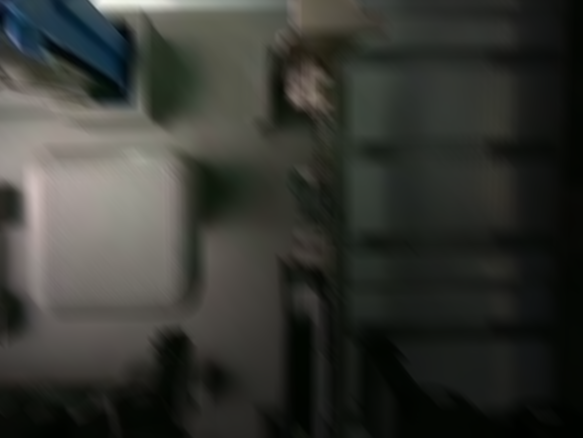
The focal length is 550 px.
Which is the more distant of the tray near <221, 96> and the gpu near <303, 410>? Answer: the tray
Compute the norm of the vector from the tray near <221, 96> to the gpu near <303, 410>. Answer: roughly 12.9 cm
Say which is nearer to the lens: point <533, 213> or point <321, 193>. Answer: point <321, 193>
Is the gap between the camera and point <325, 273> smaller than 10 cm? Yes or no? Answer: no
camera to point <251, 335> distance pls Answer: roughly 23.9 cm
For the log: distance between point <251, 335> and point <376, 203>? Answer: roughly 7.9 cm
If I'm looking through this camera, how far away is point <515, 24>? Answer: roughly 23.6 cm
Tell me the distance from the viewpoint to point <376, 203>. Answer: roughly 24.1 cm
